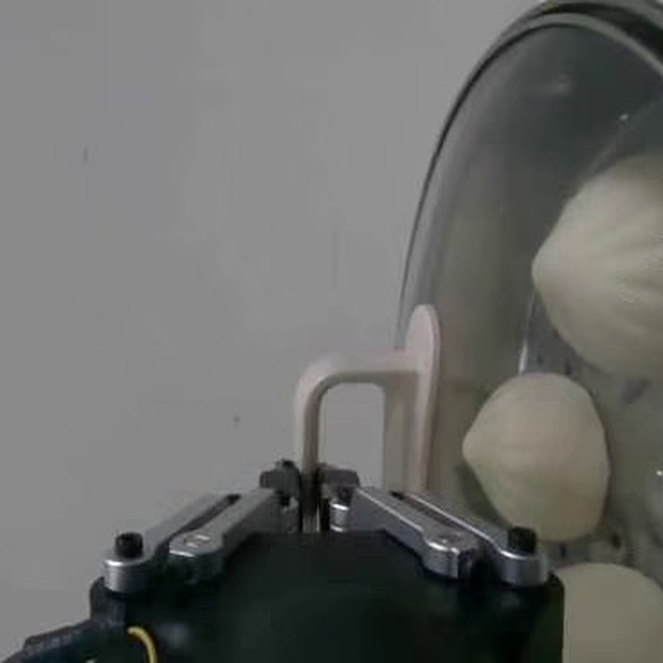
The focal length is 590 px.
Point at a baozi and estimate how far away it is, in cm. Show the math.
Location: (535, 440)
Edge pixels: (503, 386), (587, 532)
Apparent size = √((587 - 503)² + (532 - 386)²) = 168 px
Actual size ≈ 7.2 cm
Distance from the camera = focal length · actual size / apparent size = 590 · 7.2 / 168 = 25.3 cm
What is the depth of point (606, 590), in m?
0.248
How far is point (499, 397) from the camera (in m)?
0.283
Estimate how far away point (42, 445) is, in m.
0.544
